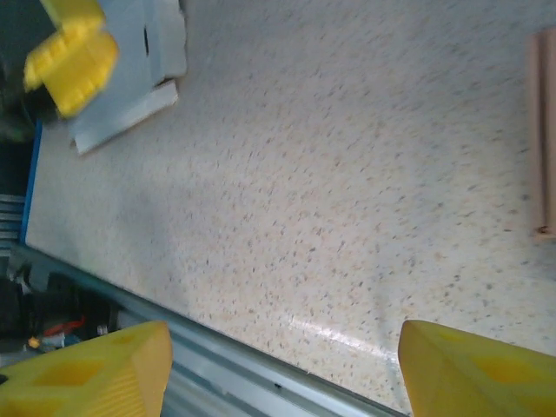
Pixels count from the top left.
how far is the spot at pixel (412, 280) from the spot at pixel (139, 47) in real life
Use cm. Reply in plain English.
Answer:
41.7 centimeters
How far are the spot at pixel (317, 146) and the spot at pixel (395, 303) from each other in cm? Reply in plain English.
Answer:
Straight line: 13.8 centimeters.
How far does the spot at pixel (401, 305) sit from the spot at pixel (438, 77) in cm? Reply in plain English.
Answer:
16.0 centimeters
